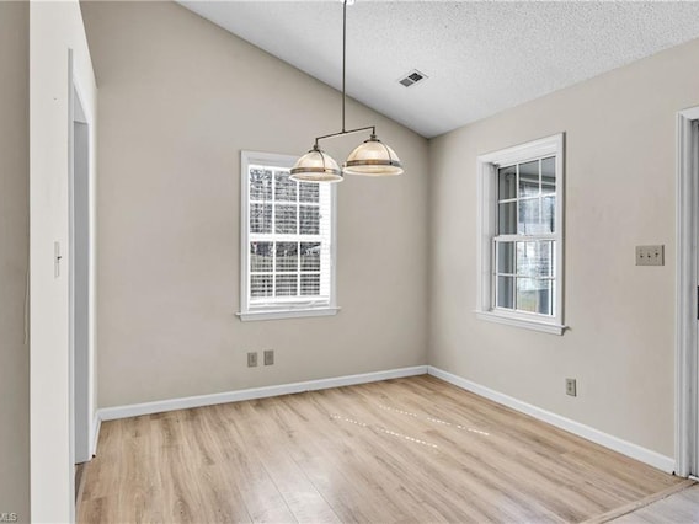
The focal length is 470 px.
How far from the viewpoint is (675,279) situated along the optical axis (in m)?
2.74

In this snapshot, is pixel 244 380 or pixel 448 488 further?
pixel 244 380

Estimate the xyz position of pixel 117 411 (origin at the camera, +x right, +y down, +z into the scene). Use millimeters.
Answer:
(-1824, 1176, 3735)

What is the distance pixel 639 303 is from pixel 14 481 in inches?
127

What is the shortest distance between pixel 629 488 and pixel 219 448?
2.49 metres

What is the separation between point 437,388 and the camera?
4.54m

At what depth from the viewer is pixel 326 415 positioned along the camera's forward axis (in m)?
3.81

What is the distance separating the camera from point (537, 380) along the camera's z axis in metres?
3.70

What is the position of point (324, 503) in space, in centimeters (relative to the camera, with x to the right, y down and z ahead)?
(-13, 127, 248)

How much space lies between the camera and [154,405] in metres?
3.87

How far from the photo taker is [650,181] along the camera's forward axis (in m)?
2.88

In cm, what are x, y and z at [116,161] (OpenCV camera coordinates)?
(-183, -79, 372)

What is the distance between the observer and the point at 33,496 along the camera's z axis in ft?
4.39

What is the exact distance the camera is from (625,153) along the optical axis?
3024 mm

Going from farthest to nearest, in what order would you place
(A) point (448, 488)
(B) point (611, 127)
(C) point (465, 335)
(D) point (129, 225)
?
(C) point (465, 335) → (D) point (129, 225) → (B) point (611, 127) → (A) point (448, 488)

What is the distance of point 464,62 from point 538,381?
253cm

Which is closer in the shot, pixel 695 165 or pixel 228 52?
pixel 695 165

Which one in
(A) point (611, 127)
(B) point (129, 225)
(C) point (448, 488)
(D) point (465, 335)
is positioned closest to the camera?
(C) point (448, 488)

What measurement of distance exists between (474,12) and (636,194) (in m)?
1.55

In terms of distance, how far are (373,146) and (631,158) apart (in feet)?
5.77

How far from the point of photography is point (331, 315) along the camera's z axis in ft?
15.0

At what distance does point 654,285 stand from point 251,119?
11.1ft

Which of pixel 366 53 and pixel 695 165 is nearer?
pixel 695 165
